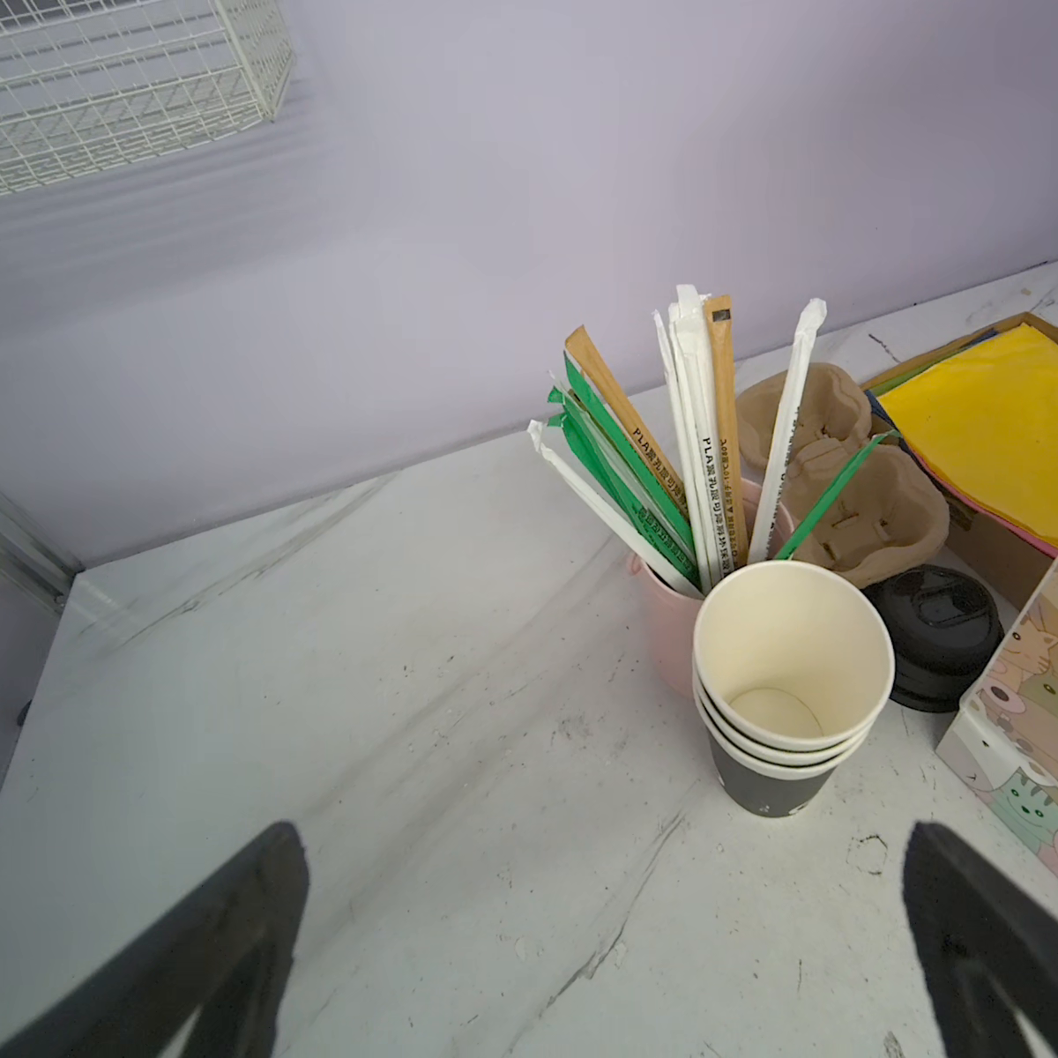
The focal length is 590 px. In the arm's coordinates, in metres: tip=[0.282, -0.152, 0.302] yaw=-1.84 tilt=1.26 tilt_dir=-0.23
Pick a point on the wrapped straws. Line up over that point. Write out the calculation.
Wrapped straws: pixel (698, 441)
Going straight down, the gripper lands: below the image
Error right in the image ≈ 0.037 m
Error up in the image ≈ 0.250 m
Image right, in the arm's axes = (cos(yaw), sin(yaw)) = (cos(-1.84), sin(-1.84)) = (-0.266, -0.964)
Image up, in the arm's axes = (-sin(yaw), cos(yaw)) = (0.964, -0.266)
Move = error right * image right + error up * image up = 0.037 * (-0.266, -0.964) + 0.250 * (0.964, -0.266) = (0.231, -0.102) m
Target = tip + move = (0.282, -0.152) + (0.231, -0.102) = (0.513, -0.254) m
Distance to move = sqrt(0.231^2 + (-0.102)^2) = 0.253 m
Lined up to begin with (within 0.02 m)? 0.253 >= 0.02, so no
